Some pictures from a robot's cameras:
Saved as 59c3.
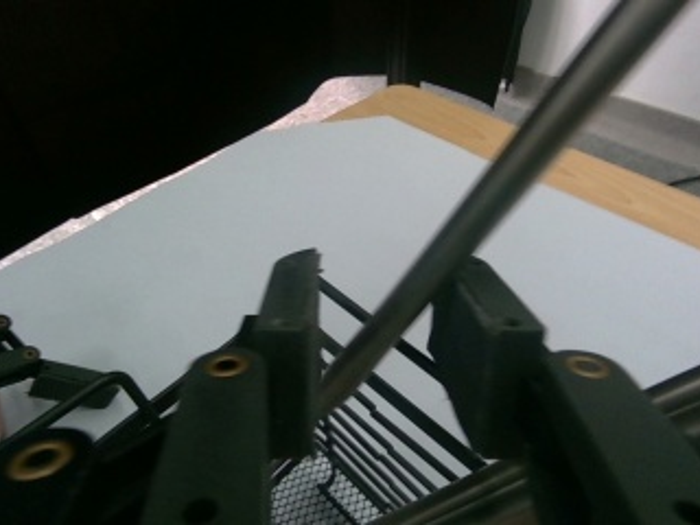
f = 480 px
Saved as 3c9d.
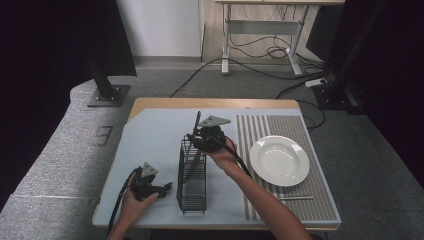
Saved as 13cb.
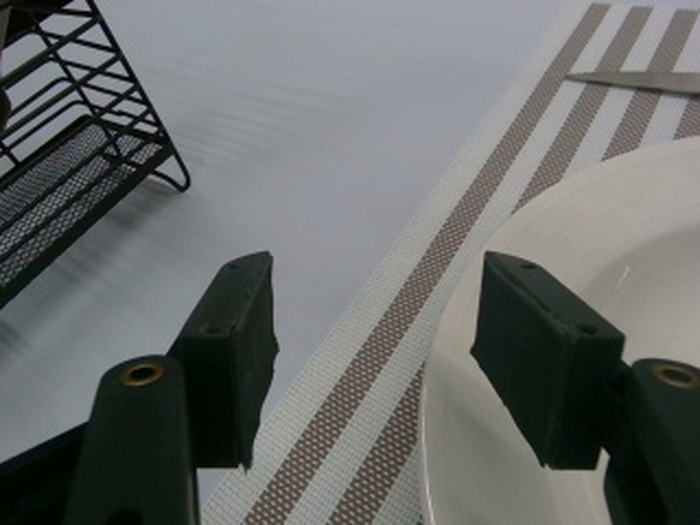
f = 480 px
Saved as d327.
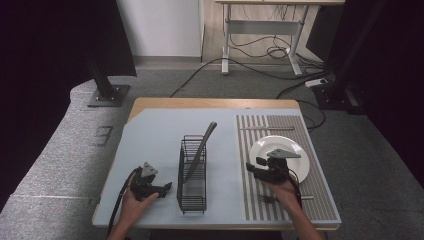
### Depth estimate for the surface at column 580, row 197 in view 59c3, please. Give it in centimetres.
about 40 cm

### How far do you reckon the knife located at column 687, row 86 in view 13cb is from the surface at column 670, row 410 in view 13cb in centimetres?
about 24 cm

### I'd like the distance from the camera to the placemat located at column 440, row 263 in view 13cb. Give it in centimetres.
about 19 cm

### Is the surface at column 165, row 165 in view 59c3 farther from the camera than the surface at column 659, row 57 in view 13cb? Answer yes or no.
yes

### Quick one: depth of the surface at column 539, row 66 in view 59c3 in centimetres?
about 179 cm

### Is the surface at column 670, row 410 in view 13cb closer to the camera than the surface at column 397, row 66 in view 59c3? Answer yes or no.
yes

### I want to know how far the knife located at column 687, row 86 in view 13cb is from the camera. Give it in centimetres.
about 23 cm

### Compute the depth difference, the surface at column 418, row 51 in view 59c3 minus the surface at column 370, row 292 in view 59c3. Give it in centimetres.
about 111 cm

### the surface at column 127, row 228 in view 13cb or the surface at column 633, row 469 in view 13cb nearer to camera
the surface at column 633, row 469 in view 13cb

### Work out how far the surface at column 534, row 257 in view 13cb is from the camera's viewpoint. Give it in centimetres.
about 16 cm

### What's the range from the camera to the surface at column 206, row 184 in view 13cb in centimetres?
about 26 cm

